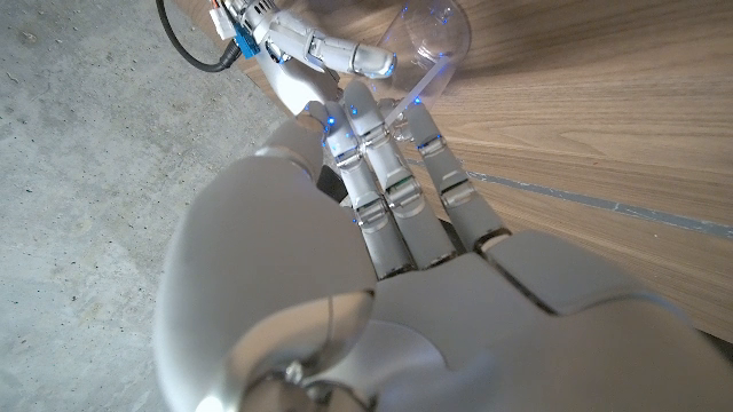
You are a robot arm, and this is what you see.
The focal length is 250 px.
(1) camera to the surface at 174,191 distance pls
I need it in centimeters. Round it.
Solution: 69 centimeters
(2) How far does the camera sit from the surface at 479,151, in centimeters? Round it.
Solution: 34 centimeters
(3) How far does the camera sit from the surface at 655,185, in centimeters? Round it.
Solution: 22 centimeters
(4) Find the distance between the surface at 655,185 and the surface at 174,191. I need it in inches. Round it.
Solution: 35 inches
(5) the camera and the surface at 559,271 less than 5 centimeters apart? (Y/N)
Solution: N
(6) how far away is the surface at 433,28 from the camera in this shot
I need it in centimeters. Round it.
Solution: 21 centimeters
